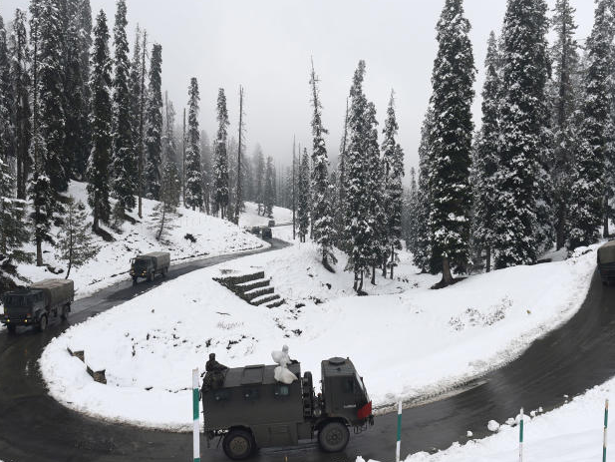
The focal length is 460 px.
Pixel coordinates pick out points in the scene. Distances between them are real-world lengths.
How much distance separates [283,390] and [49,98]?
4228cm

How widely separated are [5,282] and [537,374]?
30603 millimetres

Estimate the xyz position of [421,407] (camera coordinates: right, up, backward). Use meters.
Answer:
(3.64, -5.62, -14.52)

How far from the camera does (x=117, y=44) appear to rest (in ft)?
161

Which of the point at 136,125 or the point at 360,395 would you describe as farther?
the point at 136,125

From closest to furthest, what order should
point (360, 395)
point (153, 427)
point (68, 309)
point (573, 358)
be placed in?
point (360, 395), point (153, 427), point (573, 358), point (68, 309)

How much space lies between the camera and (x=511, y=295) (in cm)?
2602

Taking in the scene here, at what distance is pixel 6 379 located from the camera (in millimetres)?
18304

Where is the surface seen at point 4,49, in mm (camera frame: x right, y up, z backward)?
(-35566, 21344, -54625)

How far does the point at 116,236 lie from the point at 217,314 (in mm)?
22336

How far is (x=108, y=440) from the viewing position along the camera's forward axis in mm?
13255

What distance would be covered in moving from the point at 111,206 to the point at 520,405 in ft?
153

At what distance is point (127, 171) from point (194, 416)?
160 feet

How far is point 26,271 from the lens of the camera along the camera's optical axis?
110 ft

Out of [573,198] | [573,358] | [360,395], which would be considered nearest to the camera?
[360,395]

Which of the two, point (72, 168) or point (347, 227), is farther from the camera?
point (72, 168)

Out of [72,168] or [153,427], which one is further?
[72,168]

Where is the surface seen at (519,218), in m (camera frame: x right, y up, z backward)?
(15.18, 0.93, -32.50)

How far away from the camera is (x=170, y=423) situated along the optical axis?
14193 mm

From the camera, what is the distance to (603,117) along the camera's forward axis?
122 ft

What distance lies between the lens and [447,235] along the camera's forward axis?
104ft

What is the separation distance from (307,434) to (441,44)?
2891 centimetres

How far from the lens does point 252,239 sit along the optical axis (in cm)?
6656
